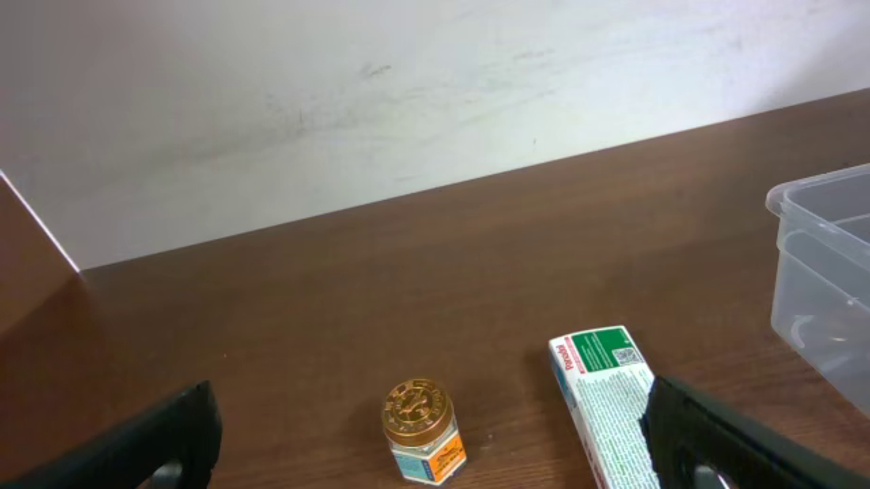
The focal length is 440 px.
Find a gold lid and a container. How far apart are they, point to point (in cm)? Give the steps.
Gold lid: pixel (418, 406), depth ≈ 24.1 cm
Container: pixel (820, 204), depth ≈ 25.8 cm
Difference across the image ≈ 26.2 cm
Depth difference = 25.8 - 24.1 = 1.7 cm
Distance = √(difference across the image² + depth difference²) = √(26.2² + 1.7²) = 26.3 cm
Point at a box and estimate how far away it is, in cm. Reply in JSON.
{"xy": [605, 378], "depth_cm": 25.9}
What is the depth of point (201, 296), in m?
0.515
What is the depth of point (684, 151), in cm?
56.0
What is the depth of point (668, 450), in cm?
8.6
